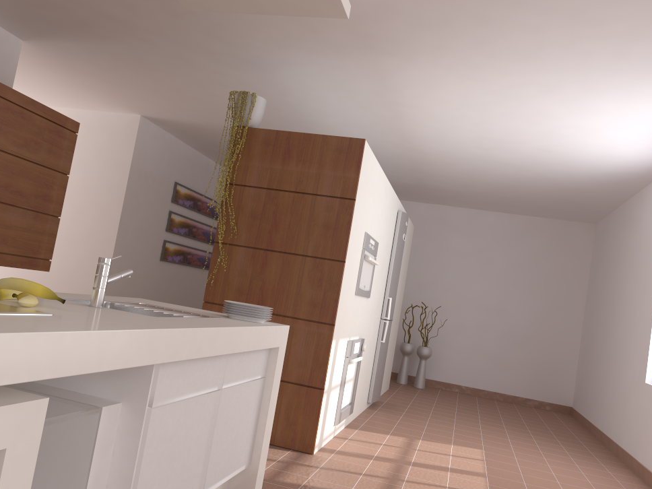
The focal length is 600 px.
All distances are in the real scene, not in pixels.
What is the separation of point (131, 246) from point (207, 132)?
147 centimetres

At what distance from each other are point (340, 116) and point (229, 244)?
5.75 feet

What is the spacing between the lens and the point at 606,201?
6.51 meters

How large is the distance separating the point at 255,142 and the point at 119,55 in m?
1.42

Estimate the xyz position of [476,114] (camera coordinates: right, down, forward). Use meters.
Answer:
(1.13, -0.98, 4.48)

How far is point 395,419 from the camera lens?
5263 millimetres

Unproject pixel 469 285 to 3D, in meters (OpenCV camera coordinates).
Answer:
(1.95, 0.56, 8.15)

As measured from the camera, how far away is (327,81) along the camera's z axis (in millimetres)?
4319

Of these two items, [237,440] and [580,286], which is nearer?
[237,440]

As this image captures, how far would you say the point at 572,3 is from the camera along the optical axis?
2783 mm

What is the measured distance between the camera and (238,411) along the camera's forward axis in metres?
2.48

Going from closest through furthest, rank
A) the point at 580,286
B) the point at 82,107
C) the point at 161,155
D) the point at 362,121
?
the point at 362,121 → the point at 82,107 → the point at 161,155 → the point at 580,286

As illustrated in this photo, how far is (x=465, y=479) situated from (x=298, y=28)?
2.92 metres

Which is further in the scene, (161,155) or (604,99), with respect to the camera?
(161,155)

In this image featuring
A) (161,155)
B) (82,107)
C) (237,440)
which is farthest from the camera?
(161,155)

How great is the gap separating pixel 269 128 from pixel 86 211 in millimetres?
2120

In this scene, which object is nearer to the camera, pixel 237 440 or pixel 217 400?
pixel 217 400

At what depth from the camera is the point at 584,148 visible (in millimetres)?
4851

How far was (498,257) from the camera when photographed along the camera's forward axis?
811cm

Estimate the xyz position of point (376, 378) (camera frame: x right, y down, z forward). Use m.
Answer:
(0.48, 1.27, 5.65)

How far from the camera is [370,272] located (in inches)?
185

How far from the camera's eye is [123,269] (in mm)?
6289

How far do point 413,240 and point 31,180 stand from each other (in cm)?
529
